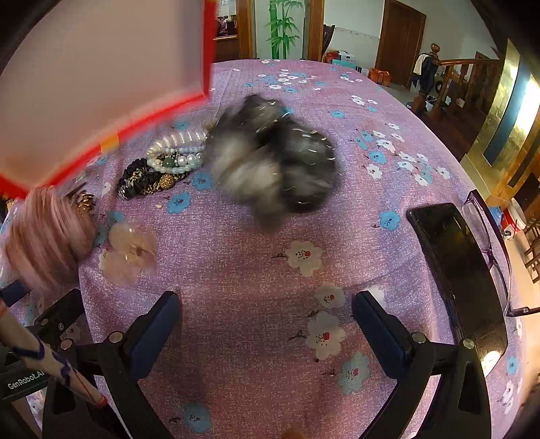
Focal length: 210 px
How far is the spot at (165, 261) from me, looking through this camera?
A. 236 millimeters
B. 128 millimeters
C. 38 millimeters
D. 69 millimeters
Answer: B. 128 millimeters
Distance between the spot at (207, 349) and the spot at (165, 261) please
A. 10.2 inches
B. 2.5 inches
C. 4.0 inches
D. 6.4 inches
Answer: B. 2.5 inches
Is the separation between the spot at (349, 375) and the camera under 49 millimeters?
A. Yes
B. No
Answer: B. No
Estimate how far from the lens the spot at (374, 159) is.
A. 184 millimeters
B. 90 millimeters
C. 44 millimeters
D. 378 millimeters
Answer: A. 184 millimeters
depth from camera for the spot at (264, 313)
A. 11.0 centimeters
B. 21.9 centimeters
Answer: A. 11.0 centimeters
